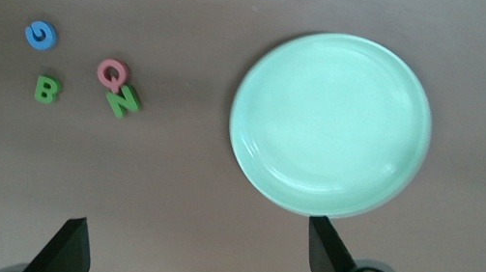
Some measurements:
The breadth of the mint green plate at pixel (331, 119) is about 20cm.
